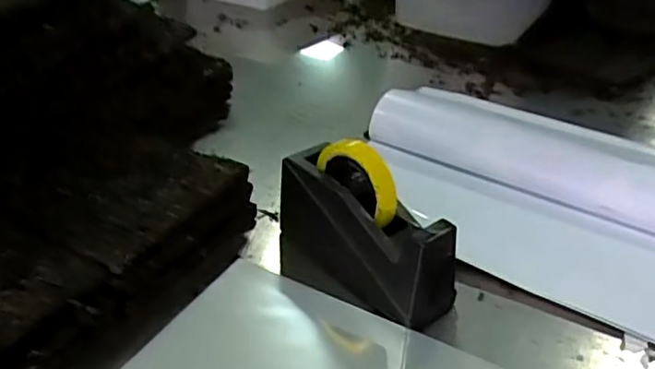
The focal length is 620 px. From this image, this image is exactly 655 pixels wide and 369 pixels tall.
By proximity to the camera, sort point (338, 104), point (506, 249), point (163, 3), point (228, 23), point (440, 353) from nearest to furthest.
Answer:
point (440, 353)
point (506, 249)
point (338, 104)
point (228, 23)
point (163, 3)

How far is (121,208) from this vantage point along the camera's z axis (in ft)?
2.030

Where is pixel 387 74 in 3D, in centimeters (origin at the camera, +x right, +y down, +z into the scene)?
(10.9, -20.1, 112.7)

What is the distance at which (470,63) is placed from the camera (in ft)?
3.793

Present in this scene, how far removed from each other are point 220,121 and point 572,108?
0.567 m

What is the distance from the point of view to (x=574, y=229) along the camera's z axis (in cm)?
71.6

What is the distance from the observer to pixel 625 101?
1.033 metres

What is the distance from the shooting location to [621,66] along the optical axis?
110.3 cm

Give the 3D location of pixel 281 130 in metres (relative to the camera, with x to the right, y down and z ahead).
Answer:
(-0.075, -0.088, 1.009)

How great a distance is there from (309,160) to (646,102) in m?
0.678

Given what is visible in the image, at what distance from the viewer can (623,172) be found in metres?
0.738

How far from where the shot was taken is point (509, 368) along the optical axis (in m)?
0.541

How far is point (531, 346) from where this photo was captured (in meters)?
0.568

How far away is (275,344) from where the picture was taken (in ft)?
1.846

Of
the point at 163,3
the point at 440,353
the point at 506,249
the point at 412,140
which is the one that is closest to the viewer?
the point at 440,353

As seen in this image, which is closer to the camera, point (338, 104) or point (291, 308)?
point (291, 308)

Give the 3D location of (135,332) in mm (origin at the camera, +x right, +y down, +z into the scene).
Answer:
(-180, 138, 577)

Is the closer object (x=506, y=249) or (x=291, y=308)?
(x=291, y=308)

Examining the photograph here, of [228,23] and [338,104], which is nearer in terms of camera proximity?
[338,104]

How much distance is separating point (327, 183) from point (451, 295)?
161 mm

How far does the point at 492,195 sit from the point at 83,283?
1.576 feet

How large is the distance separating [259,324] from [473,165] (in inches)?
14.11

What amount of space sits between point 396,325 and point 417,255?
0.076 metres
